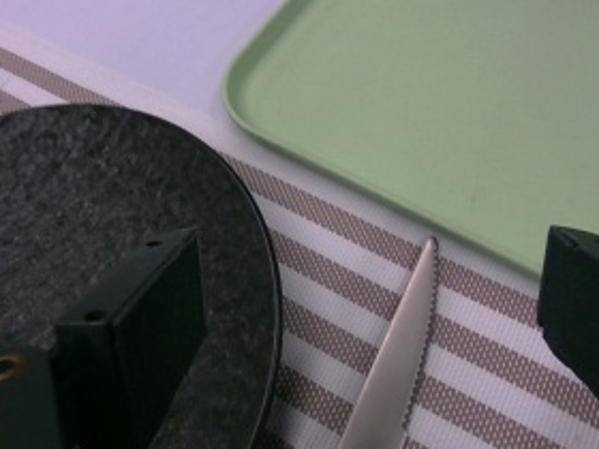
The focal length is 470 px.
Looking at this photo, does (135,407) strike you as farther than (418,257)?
No

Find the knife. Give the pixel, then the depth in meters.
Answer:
(396, 373), 0.173 meters

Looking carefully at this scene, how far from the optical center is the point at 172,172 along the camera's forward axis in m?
0.21

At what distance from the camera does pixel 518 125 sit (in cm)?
20.8

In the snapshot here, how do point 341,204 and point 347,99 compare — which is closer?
point 341,204

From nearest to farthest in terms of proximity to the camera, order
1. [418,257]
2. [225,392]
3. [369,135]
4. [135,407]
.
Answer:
1. [135,407]
2. [225,392]
3. [418,257]
4. [369,135]

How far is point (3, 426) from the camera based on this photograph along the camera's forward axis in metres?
0.06

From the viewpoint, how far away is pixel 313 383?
177 millimetres

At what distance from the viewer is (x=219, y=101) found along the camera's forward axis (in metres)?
0.24

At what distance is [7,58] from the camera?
0.937ft

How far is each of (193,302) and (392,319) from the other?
108 mm

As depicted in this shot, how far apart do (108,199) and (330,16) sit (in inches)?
6.03

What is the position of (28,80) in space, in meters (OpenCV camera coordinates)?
(-0.153, -0.082, 0.275)

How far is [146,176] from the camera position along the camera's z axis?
0.21 meters

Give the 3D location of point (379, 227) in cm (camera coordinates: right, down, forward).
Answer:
(3.5, 0.1, 19.7)

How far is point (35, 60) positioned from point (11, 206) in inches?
4.31

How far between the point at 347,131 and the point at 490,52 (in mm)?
87

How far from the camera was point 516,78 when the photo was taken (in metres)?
0.22
